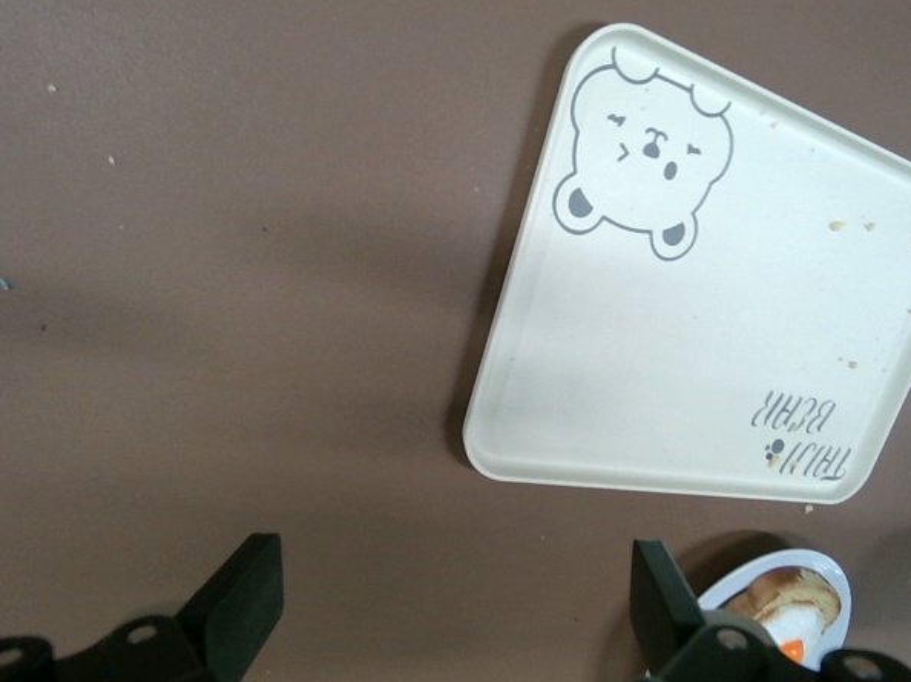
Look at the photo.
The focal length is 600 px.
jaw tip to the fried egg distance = 400 mm
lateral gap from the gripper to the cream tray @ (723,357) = 168 mm right
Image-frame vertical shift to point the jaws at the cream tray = Up
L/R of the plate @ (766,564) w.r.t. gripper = Right
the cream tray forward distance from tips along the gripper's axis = 253 mm
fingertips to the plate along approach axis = 280 mm
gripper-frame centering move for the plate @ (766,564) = 218 mm right / 130 mm down
